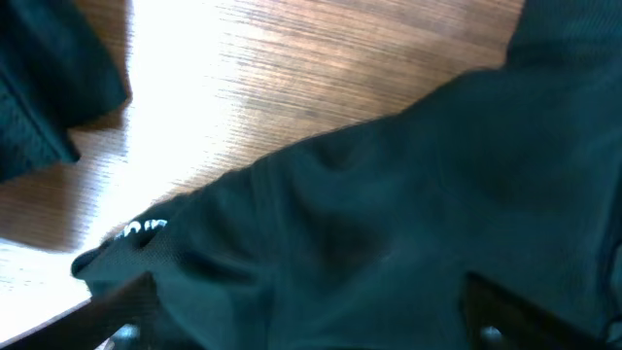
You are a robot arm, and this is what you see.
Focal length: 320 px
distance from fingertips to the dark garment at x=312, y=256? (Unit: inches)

about 1.7 inches

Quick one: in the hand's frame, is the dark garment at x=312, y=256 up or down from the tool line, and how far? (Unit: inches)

down 0.8 inches

